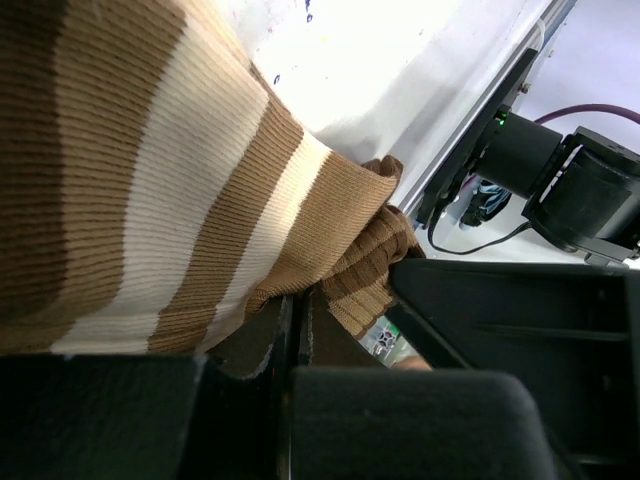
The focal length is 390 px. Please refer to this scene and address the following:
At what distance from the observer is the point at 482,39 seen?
22.1 centimetres

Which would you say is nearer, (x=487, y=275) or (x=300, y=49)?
(x=300, y=49)

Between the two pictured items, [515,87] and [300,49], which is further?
[515,87]

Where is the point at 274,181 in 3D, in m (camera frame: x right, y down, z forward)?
(-0.011, -0.015, 0.097)

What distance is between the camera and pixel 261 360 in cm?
7.5

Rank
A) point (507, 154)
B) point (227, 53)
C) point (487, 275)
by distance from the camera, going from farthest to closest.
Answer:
point (507, 154) → point (487, 275) → point (227, 53)

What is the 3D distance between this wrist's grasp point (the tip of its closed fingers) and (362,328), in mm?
29

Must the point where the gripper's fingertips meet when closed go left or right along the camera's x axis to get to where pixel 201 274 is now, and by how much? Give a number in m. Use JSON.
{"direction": "left", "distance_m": 0.023}

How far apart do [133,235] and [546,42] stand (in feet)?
1.71

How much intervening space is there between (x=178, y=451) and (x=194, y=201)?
0.189 feet

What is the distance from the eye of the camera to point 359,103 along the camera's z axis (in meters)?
0.13

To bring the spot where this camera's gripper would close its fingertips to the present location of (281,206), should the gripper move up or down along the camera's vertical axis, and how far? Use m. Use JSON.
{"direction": "up", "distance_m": 0.027}

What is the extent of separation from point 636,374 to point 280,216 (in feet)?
0.39

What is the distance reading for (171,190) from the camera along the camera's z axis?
0.07 metres

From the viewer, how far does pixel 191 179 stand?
7.7 centimetres

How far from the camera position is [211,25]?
6.3cm

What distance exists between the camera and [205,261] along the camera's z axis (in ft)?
0.31

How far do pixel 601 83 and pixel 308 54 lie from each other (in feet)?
2.06

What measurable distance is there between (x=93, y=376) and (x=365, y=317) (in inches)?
5.01

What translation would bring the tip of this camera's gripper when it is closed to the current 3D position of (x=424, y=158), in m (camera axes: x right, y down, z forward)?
(0.077, -0.074, 0.112)

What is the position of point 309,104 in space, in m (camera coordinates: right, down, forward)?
(-0.002, -0.037, 0.105)

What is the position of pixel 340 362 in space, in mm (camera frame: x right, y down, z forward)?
(4, 23, 75)

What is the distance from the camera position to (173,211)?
7.8 centimetres

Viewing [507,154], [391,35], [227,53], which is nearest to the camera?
[227,53]

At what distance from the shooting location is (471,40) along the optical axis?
204 mm

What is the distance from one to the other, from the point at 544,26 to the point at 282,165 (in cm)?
41.3
